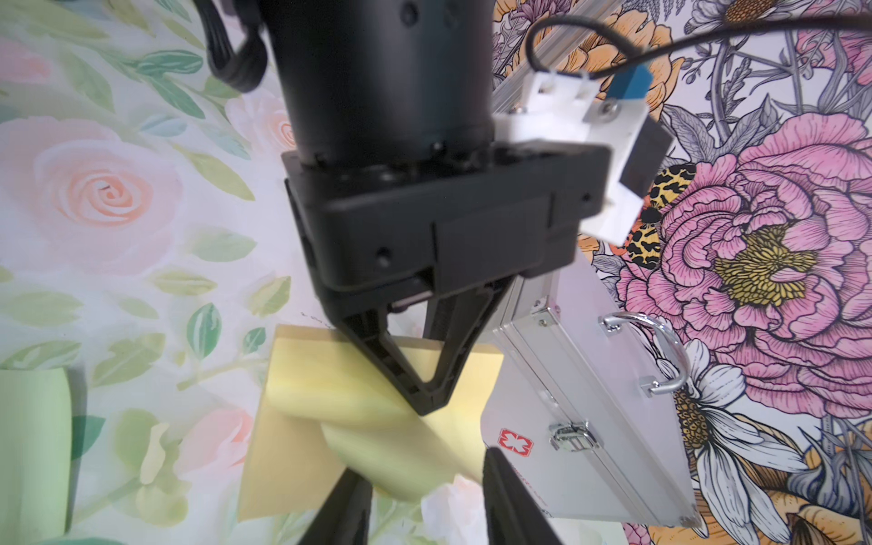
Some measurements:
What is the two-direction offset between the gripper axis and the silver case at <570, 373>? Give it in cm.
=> right: 11.5; down: 8.4
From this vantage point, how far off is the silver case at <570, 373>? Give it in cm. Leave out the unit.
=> 24.9
